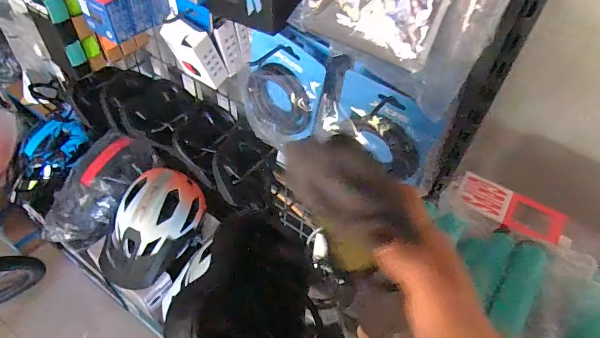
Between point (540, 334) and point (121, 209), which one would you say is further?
point (121, 209)

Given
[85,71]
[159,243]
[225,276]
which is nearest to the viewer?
[225,276]

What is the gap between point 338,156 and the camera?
0.903ft

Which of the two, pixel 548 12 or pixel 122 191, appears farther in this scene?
pixel 122 191

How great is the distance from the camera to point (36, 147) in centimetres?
110.8

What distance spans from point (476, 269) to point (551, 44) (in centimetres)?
40.0

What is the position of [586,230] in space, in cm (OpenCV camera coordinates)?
(52.3, 11.2, 71.5)

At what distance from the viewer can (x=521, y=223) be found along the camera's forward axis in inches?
21.70

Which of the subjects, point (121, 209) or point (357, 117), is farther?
point (121, 209)

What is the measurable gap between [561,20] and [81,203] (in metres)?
1.13

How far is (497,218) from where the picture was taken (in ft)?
1.81

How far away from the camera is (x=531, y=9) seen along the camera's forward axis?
43.4 centimetres

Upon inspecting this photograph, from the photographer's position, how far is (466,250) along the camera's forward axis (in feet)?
1.55

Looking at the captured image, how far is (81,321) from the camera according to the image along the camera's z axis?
144.3 cm

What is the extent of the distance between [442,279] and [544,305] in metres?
0.24

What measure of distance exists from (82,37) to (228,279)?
64.7cm

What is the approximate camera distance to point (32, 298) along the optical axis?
1.33m

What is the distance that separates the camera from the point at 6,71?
1.25 m

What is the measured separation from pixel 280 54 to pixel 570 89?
1.563ft

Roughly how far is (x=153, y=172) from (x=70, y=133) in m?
0.34

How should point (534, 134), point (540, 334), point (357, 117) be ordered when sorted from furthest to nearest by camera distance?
point (534, 134), point (357, 117), point (540, 334)

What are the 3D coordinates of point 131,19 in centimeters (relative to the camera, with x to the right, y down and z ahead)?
(-28.0, -24.9, 65.2)

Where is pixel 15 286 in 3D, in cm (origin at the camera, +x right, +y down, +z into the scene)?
(-97.5, 40.1, 134.0)
